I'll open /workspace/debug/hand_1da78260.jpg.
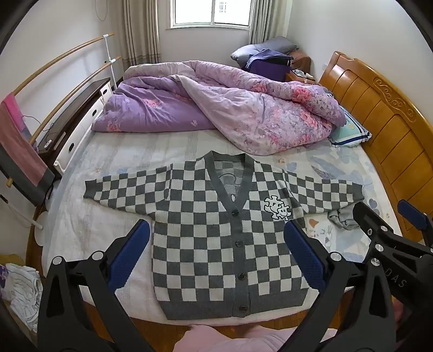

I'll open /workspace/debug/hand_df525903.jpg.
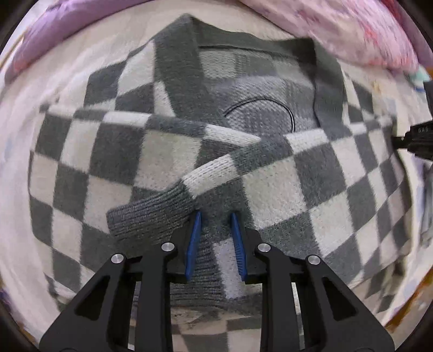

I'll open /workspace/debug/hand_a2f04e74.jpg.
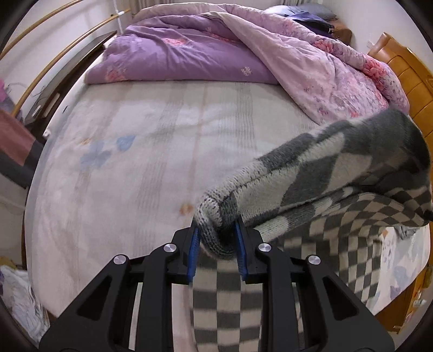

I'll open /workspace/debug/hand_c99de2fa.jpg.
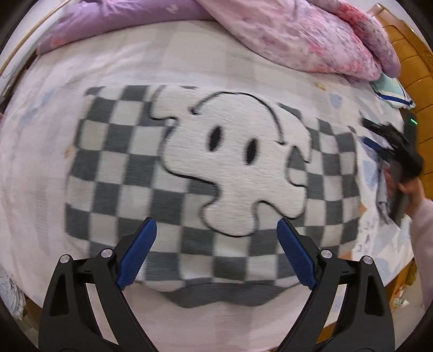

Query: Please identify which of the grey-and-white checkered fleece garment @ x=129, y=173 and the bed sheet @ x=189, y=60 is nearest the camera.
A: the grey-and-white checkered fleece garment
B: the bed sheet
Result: A
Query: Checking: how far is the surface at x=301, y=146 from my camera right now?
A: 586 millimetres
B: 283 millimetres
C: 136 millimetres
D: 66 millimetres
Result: B
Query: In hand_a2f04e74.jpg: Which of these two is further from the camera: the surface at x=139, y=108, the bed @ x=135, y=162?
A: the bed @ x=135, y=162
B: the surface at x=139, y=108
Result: B
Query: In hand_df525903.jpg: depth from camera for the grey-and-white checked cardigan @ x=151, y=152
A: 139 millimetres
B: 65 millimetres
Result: A
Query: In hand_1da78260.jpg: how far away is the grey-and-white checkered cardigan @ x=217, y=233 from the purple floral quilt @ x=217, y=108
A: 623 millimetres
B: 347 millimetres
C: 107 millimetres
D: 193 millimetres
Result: A
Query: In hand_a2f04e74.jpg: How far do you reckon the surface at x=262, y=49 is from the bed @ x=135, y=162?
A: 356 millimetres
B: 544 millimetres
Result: B
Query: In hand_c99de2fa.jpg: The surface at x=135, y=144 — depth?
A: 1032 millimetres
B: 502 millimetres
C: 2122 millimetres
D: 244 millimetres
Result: D
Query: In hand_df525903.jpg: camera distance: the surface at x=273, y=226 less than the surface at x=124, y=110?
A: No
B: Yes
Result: B
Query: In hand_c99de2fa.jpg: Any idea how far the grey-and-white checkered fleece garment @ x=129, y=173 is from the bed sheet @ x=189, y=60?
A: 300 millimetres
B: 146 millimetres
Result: A
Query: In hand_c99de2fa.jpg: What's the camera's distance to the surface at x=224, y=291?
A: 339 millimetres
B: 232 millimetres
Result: B
